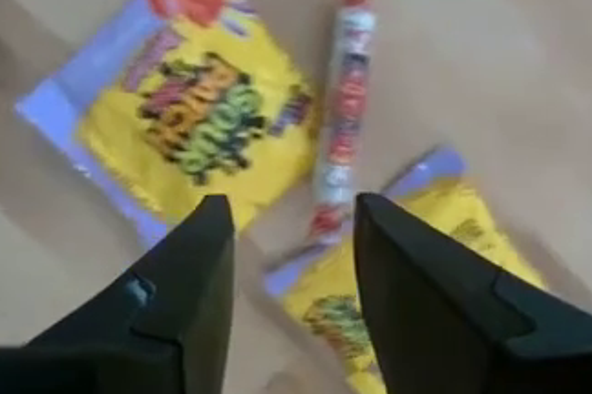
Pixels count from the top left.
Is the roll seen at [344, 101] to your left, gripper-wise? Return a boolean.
False
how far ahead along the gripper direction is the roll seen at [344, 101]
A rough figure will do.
Approximately 9 centimeters.
